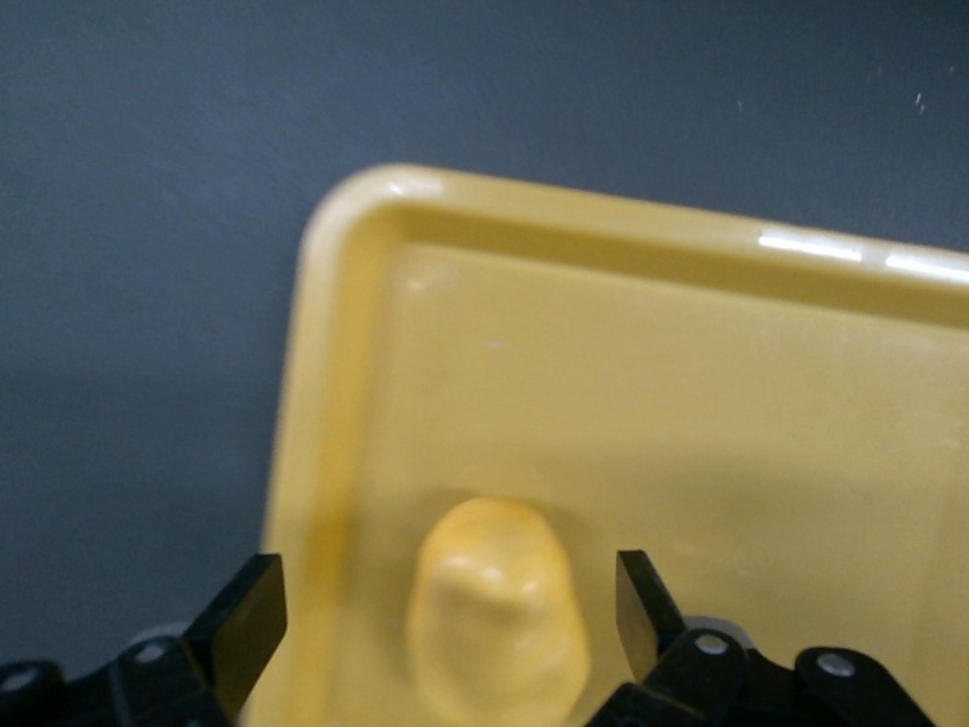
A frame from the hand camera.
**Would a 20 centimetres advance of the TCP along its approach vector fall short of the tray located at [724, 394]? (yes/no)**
No.

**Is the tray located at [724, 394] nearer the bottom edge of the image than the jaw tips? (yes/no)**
No.

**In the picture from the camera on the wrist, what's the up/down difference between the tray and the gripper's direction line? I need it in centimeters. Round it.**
Up 5 centimetres.

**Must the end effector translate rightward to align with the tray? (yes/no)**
Yes.

